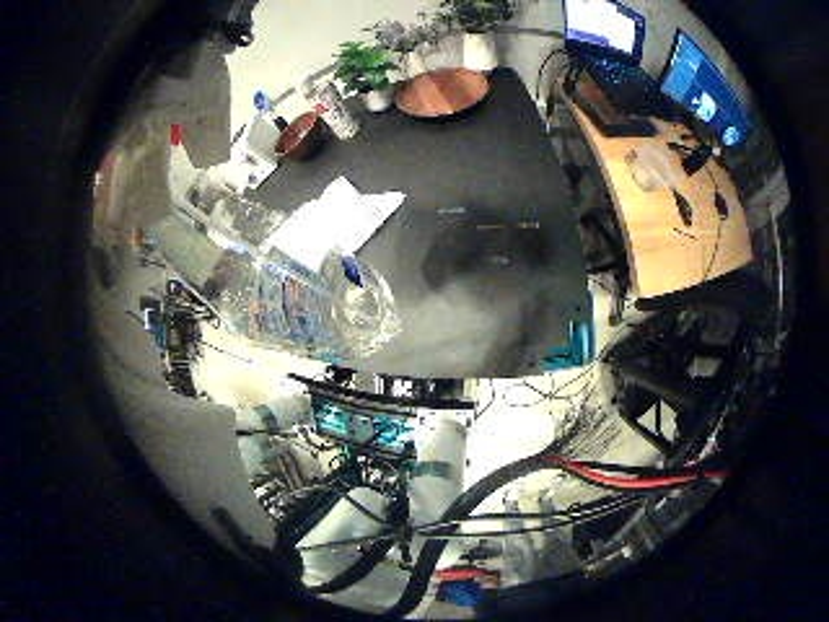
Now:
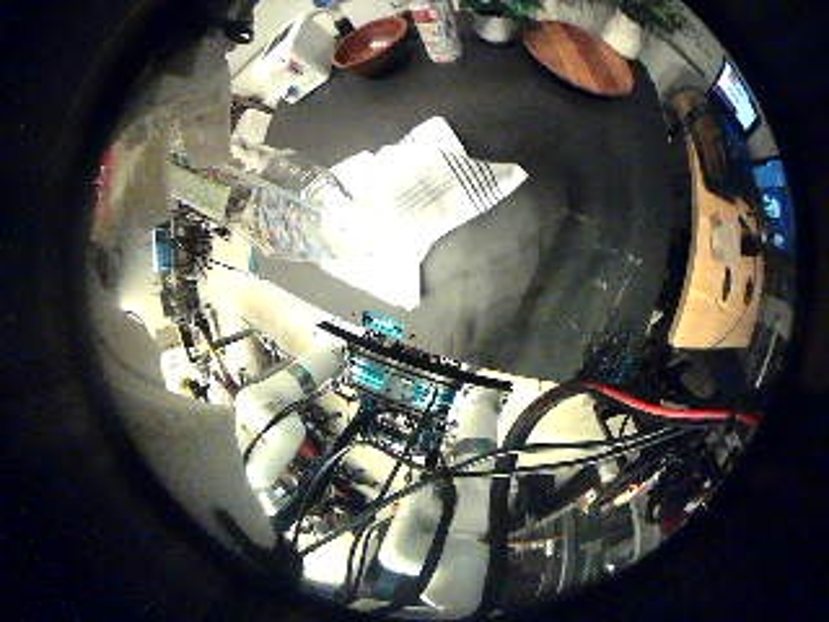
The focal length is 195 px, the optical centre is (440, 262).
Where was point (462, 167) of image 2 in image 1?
[354, 203]
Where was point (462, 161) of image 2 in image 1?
[353, 200]
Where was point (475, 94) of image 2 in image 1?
[371, 155]
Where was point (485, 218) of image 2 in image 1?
[384, 239]
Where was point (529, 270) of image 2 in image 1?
[427, 269]
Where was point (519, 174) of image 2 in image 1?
[402, 198]
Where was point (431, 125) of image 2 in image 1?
[339, 184]
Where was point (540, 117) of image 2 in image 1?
[417, 154]
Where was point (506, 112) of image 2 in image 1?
[392, 160]
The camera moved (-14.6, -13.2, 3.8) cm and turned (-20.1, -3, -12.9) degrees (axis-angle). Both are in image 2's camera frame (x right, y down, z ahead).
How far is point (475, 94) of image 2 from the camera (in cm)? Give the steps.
In image 1: (371, 155)
Lens distortion: too large to triangulate
Estimated depth: about 30.0 cm
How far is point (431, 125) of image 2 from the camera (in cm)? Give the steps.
In image 1: (339, 184)
Lens distortion: too large to triangulate
Estimated depth: about 29.7 cm
